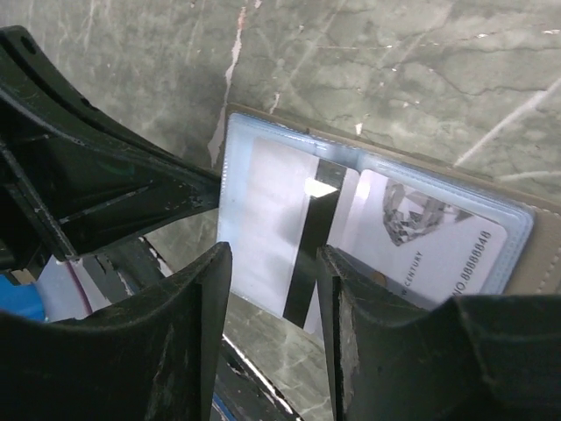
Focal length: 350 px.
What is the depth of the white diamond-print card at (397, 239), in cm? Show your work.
True size ≈ 5.2 cm
Edges: (348, 218), (487, 277)
Size in pixels = √((487 − 348)² + (277 − 218)²) = 151 px
Distance from the camera = focal length × true size / size in pixels = 350 × 5.2 / 151 = 12.1 cm
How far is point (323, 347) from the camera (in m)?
0.18
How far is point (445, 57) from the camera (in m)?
0.12
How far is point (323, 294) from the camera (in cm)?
12.4
